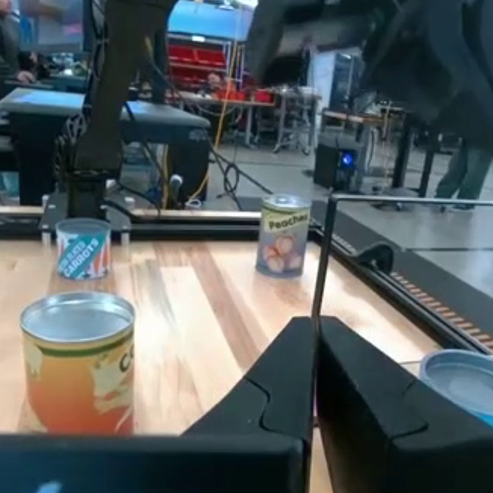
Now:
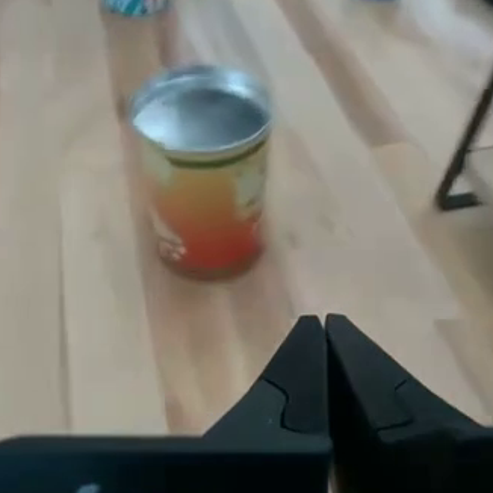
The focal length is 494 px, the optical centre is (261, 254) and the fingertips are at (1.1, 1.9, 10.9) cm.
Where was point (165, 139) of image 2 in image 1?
[39, 332]
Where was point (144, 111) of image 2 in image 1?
[31, 314]
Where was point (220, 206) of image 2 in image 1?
[79, 395]
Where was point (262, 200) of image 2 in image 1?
[127, 401]
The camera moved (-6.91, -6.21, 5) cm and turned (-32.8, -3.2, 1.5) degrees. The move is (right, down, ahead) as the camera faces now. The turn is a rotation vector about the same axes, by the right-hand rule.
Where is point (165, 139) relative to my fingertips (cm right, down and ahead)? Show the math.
Match in image 1: (39, 332)
Lens distortion: small
Corrected for the turn = (39, 332) rotated by (32.8, 3.2, -1.5) degrees = (55, 44)
Disparity in x = 55 - 165 = -110 px
Pixels from centre = 55 - 261 = -206 px
Depth = (focal length × move right - pixels from centre × move ahead) / disparity = (494 × (-6.91) - (-206) × 5) / (-110) = (-3413.54 - (-1030)) / (-110) = -2383.54 / (-110) = 21.7 cm
Right of the camera = (x - centre x) × depth / focal length = (165 - 261) × 21.7 / 494 = -4.2 cm
Down from the camera = (y - centre y) × depth / focal length = (139 - 254) × 21.7 / 494 = -5.1 cm
From the fingertips = (right, down, depth) - fingertips = (-4.2, -5.1, 21.7) - (1.1, 1.9, 10.9) = (-5.3, -7.0, 10.8) cm
Would closing now pinch that exact spot? no
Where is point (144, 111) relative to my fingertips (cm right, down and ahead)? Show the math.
Match in image 1: (31, 314)
Lens distortion: small
Corrected for the turn = (31, 314) rotated by (32.8, 3.2, -1.5) degrees = (42, 23)
Disparity in x = 42 - 144 = -102 px
Pixels from centre = 42 - 261 = -219 px
Depth = (focal length × move right - pixels from centre × move ahead) / disparity = (494 × (-6.91) - (-219) × 5) / (-102) = (-3413.54 - (-1095)) / (-102) = -2318.54 / (-102) = 22.7 cm
Right of the camera = (x - centre x) × depth / focal length = (144 - 261) × 22.7 / 494 = -5.4 cm
Down from the camera = (y - centre y) × depth / focal length = (111 - 254) × 22.7 / 494 = -6.6 cm
From the fingertips = (right, down, depth) - fingertips = (-5.4, -6.6, 22.7) - (1.1, 1.9, 10.9) = (-6.5, -8.5, 11.8) cm
Would closing now pinch that exact spot? no
